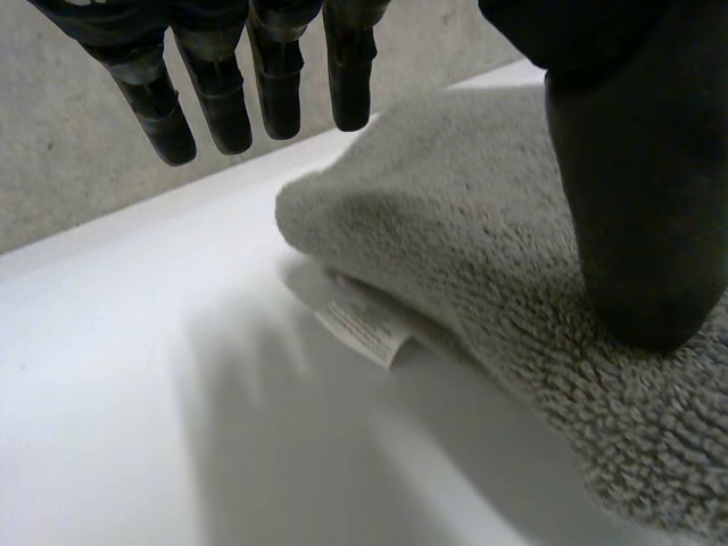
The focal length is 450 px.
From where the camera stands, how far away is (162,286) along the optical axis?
345mm

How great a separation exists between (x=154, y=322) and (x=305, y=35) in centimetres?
51.4

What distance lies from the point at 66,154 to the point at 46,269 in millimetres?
184

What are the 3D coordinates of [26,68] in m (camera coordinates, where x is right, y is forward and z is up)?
(-0.388, 0.508, 0.239)

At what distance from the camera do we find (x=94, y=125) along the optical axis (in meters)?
0.556

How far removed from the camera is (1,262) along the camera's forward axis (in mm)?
520

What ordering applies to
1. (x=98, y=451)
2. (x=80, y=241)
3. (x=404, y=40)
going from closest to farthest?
(x=98, y=451) → (x=80, y=241) → (x=404, y=40)

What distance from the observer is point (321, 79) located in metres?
0.674

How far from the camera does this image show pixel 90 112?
550 mm

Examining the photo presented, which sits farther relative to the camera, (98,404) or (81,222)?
(81,222)

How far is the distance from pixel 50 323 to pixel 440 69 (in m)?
0.694

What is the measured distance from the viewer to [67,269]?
17.01 inches

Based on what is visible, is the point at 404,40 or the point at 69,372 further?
the point at 404,40

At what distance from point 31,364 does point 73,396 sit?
0.207 feet

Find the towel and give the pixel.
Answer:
[488,239]

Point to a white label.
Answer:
(364, 329)

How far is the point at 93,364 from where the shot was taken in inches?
10.84

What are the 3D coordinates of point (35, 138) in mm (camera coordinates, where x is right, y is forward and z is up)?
(-396, 532, 167)

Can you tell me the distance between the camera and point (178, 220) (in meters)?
0.485
